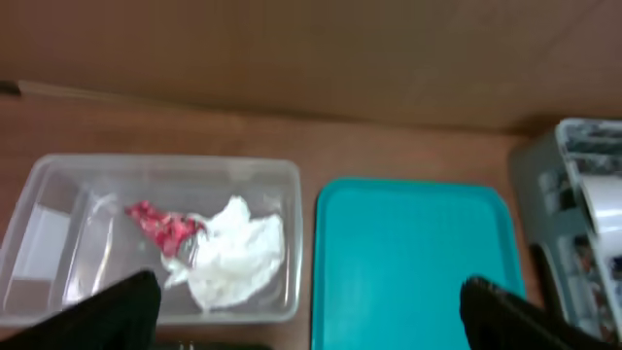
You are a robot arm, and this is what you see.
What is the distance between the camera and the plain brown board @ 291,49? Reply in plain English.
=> The plain brown board @ 291,49 appears at a camera distance of 404mm.
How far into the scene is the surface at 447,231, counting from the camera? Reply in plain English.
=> The estimated depth of the surface at 447,231 from the camera is 488mm.
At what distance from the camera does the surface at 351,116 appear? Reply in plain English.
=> The image puts the surface at 351,116 at a depth of 540mm.
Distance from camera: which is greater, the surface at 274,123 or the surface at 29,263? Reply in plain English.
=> Out of the surface at 274,123 and the surface at 29,263, the one further from the camera is the surface at 274,123.
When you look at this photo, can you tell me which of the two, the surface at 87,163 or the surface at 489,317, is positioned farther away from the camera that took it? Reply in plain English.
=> Comparing how far the surface at 87,163 and the surface at 489,317 are from the camera, the farther is the surface at 87,163.
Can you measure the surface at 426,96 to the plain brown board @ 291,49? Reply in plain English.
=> The real-world distance between the surface at 426,96 and the plain brown board @ 291,49 is approximately 220mm.
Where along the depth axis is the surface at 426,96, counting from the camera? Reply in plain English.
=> From the lens, the surface at 426,96 is about 483mm away.
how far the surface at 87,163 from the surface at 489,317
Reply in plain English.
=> The Euclidean distance from the surface at 87,163 to the surface at 489,317 measures 446mm.
